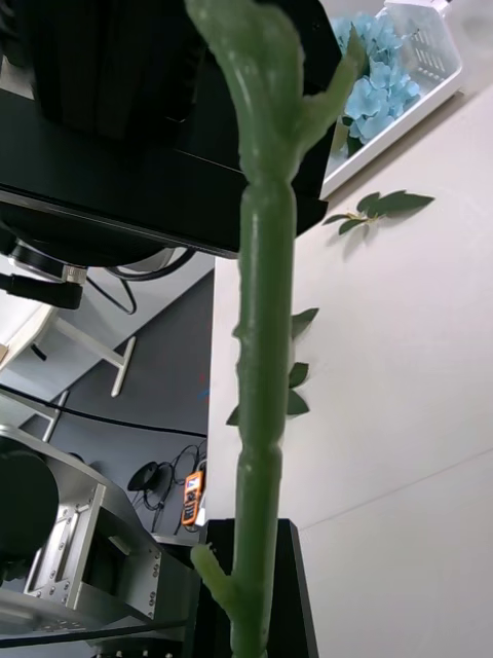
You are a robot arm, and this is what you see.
point column 408, row 584 → point column 140, row 484 length (millimetres): 1856
camera depth of point column 430, row 85 (millimetres): 657
point column 408, row 584/point column 115, row 476 farther from lens: point column 115, row 476
